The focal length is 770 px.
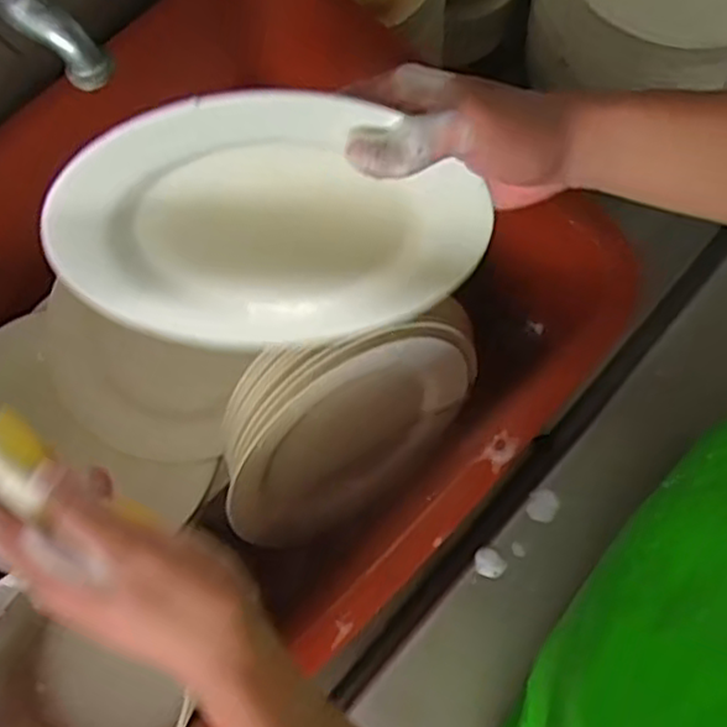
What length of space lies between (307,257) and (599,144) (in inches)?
7.13

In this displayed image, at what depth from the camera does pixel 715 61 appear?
70.7 centimetres

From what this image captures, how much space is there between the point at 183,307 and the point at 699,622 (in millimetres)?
341

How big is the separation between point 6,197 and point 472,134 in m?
0.42

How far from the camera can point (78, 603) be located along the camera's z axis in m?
0.32

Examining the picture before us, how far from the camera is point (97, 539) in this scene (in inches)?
12.30

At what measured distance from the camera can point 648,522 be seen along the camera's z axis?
0.39m

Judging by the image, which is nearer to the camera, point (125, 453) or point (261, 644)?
point (261, 644)

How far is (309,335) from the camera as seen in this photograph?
538 millimetres

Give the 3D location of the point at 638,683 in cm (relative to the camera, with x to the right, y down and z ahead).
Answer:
(10.5, 12.1, 29.4)

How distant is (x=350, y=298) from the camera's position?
1.652 ft

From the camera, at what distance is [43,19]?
1.252 ft

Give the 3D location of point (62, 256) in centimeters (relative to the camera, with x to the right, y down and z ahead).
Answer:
(-16.3, -5.8, 42.1)

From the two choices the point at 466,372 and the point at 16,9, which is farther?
the point at 466,372

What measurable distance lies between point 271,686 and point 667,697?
0.521 feet

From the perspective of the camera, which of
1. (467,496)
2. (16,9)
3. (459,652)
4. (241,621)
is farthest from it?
(459,652)

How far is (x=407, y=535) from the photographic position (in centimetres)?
50.3

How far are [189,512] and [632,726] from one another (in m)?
0.47

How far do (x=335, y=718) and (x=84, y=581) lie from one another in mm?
126

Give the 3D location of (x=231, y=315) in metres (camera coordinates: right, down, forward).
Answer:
(-0.086, -0.031, 0.508)

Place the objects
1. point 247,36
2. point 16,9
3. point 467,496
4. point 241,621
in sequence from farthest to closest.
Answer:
point 247,36, point 467,496, point 16,9, point 241,621

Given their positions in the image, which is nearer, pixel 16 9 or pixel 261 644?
pixel 261 644

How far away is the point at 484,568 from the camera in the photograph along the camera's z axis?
22.73 inches
